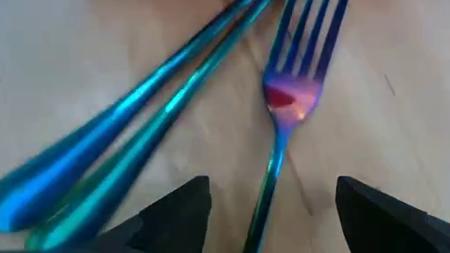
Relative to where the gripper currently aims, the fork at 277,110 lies 0.0cm right and 2.7cm up.
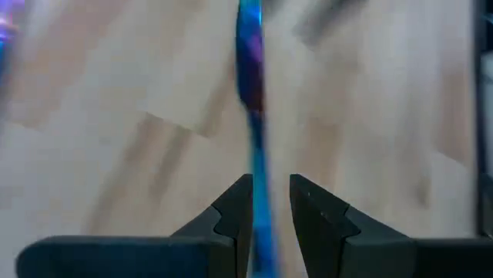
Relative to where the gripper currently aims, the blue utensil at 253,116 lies 0.7cm left and 0.7cm up.
